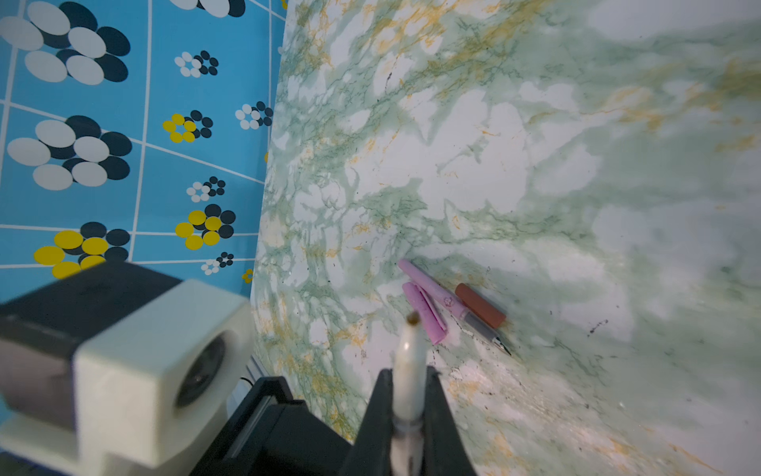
### 0.04 meters forward along the gripper axis — would that still leave it short of the brown cap @ [474, 301]?
yes

### Determine how far the end effector tips are from the white pen @ [408, 377].
0.029 meters

### Say whether the pink cap @ [434, 326] is less than 0.069 meters from the pincer tips.
no

### Which side would I find the brown cap @ [474, 301] on relative to my fingers, left or right?
right

